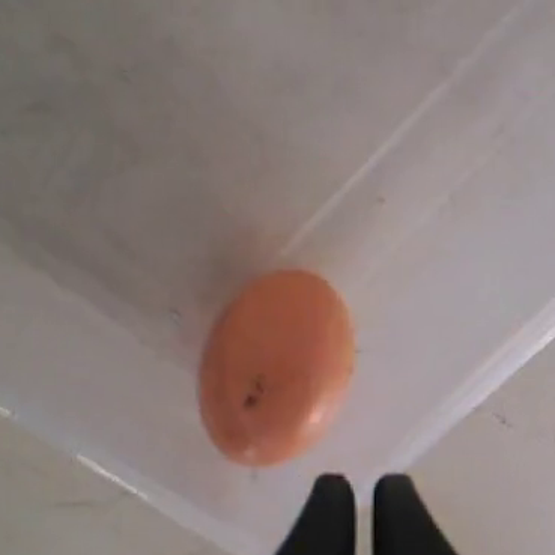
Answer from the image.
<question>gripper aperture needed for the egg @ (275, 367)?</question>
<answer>41 millimetres</answer>
